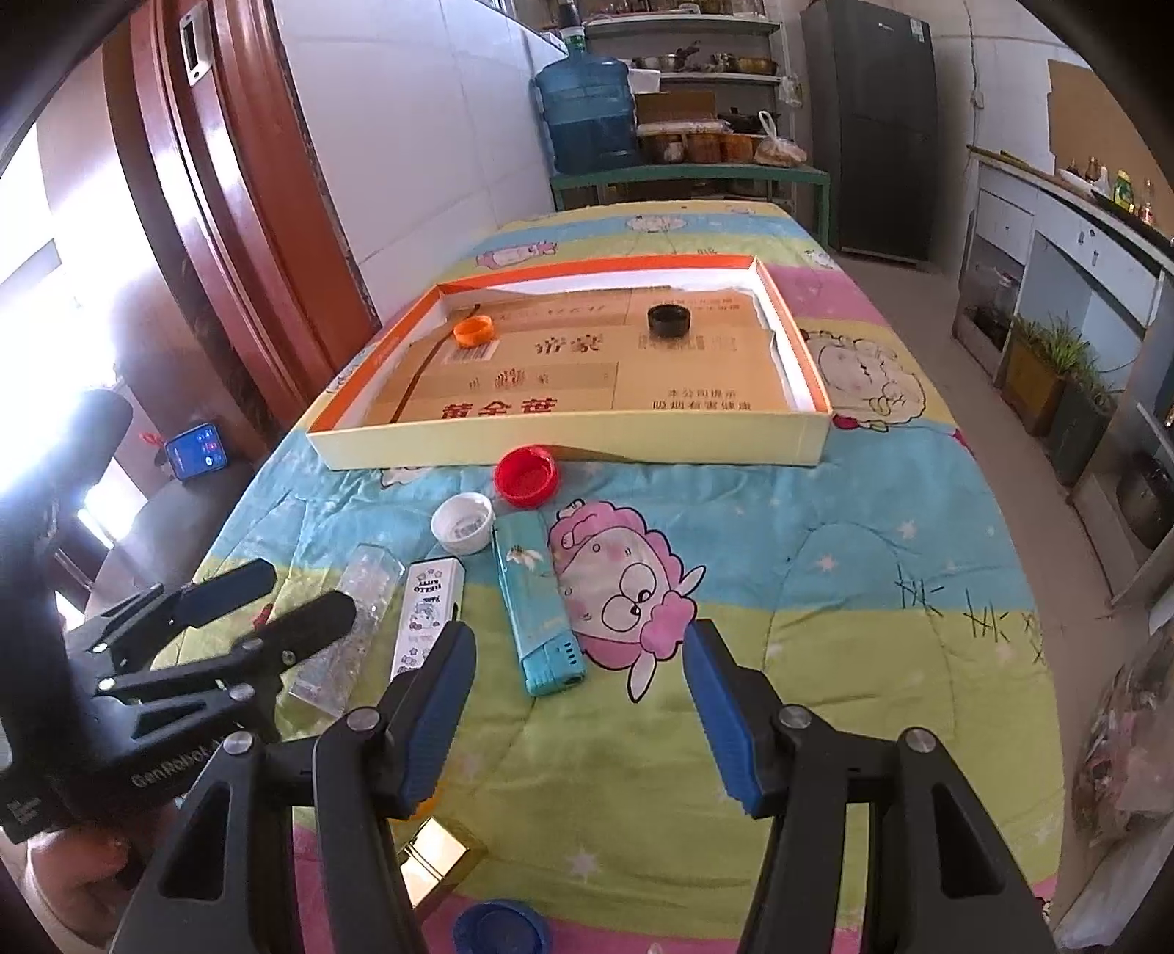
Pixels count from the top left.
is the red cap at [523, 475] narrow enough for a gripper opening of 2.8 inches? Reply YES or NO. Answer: YES
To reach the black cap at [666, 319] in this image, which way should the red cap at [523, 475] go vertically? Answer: up
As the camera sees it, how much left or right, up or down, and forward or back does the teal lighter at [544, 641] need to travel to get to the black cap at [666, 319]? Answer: right by 2.9 inches, up by 7.1 inches and forward by 5.1 inches
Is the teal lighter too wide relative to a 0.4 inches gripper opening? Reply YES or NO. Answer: YES
